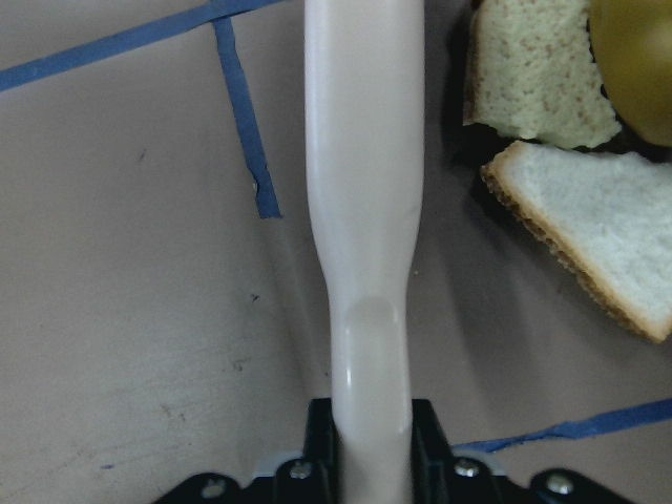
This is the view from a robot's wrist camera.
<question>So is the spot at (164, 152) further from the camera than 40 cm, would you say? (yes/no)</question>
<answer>No</answer>
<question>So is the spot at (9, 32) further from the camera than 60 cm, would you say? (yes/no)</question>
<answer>No</answer>
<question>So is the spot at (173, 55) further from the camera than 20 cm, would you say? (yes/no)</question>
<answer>Yes</answer>
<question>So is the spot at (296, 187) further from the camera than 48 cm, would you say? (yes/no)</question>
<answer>No</answer>
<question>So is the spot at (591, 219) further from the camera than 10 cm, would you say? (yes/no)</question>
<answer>Yes</answer>
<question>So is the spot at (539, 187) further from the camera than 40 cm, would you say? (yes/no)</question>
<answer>No</answer>
